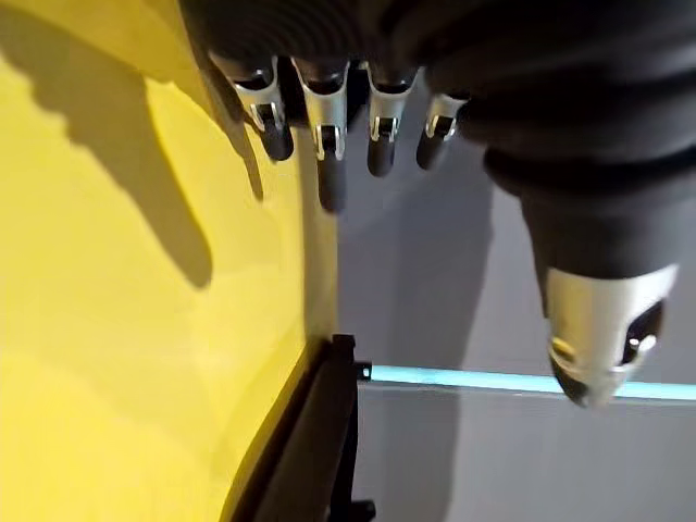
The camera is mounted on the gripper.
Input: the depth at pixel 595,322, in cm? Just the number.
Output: 7.1
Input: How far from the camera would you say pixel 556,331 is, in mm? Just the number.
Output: 82
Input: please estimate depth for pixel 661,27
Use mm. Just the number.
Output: 41
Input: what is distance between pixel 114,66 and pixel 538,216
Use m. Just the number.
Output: 0.107
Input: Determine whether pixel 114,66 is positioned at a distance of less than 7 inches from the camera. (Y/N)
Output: Y
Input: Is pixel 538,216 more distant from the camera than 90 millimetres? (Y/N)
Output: N
